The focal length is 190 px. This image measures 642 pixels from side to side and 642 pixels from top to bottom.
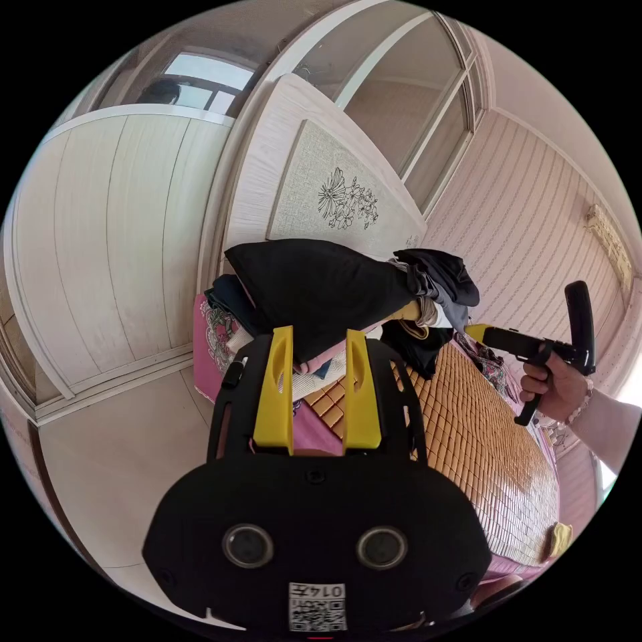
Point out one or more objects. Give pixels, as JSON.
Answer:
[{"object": "black garment", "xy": [321, 294]}]

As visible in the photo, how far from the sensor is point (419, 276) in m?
0.441

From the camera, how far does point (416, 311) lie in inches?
17.74
